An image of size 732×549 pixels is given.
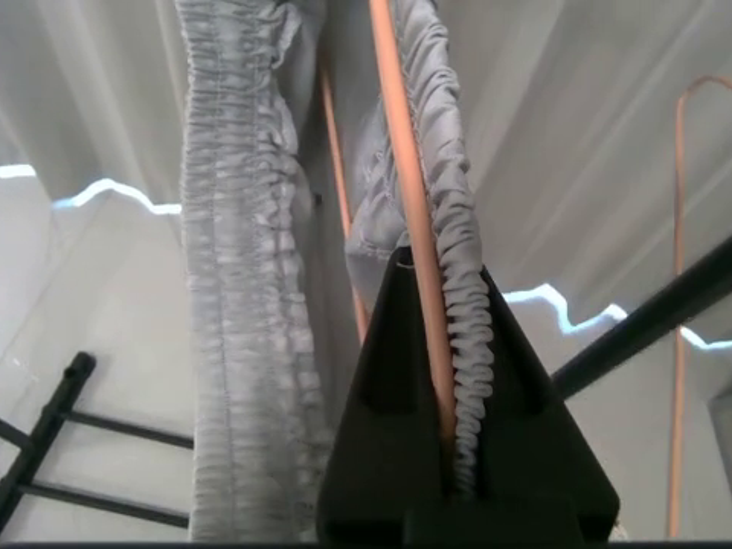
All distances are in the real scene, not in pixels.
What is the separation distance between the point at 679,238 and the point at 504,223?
1.213 feet

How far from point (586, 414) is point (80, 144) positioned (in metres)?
1.427

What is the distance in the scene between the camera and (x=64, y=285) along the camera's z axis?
120.7cm

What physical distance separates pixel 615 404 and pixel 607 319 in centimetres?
23.0

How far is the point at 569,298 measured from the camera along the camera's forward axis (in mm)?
1306

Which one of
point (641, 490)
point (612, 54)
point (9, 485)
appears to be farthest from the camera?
point (641, 490)

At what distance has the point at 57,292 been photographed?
1198 millimetres

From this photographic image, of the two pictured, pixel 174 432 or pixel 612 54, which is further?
pixel 174 432

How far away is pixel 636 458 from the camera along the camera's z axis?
1.201m

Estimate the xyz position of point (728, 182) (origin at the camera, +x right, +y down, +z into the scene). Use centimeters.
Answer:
(67.0, -17.1, 86.9)

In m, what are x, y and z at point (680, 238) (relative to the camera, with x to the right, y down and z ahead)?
(0.673, -0.077, 1.012)

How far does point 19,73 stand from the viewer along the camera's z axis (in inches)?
41.12

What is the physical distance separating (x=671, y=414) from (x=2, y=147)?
187.6 cm

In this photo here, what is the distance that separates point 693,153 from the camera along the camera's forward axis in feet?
2.771

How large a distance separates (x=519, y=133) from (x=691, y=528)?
1028mm

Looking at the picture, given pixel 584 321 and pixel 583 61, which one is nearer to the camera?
pixel 583 61

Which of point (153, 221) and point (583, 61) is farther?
point (153, 221)

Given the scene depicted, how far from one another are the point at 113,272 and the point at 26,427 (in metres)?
0.389

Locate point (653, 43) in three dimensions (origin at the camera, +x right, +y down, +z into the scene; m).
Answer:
(0.436, -0.351, 0.719)

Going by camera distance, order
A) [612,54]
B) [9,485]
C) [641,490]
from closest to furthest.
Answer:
1. [612,54]
2. [9,485]
3. [641,490]

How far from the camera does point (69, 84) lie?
42.56 inches

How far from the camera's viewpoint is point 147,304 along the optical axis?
3.980 ft

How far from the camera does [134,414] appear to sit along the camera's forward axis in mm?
1075
